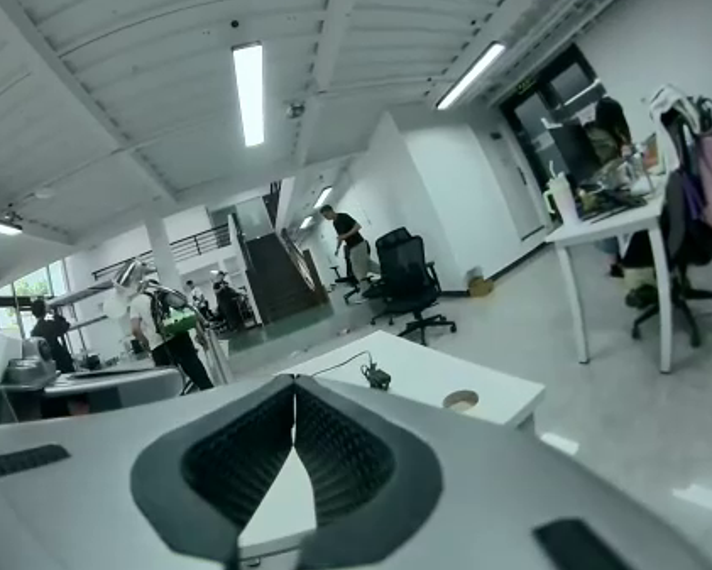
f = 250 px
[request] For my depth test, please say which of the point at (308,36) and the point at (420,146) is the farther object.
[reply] the point at (420,146)
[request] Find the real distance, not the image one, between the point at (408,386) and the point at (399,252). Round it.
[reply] ~2.5 metres
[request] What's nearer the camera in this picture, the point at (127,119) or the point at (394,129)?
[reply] the point at (127,119)
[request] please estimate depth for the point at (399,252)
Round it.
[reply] ~2.9 metres
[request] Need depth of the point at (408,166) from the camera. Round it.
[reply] ~3.4 metres
